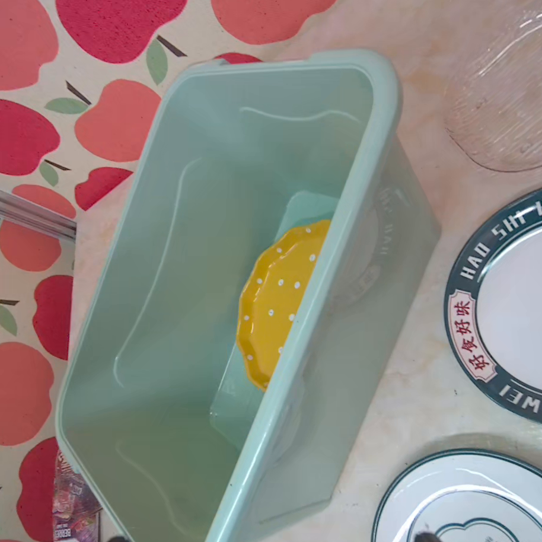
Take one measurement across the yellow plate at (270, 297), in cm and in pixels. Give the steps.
Real span: about 16.9 cm
Opposite edges: (245, 366), (298, 226)
Apparent span = sqrt((298 - 245)^2 + (366 - 226)^2) = 150 px
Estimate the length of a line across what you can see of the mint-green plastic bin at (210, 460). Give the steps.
Real span: about 29.6 cm
Opposite edges: (105, 270), (384, 367)
Apparent span = sqrt((384 - 105)^2 + (367 - 270)^2) = 295 px
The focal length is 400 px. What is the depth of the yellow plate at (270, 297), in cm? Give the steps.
Depth = focal length * real span / apparent span = 400 * 16.9 / 150 = 45.1 cm
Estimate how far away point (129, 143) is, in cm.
73.4
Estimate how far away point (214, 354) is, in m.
0.523
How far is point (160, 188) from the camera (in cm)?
40.8
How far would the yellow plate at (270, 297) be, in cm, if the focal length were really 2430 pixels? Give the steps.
Depth = focal length * real span / apparent span = 2430 * 16.9 / 150 = 273.8 cm
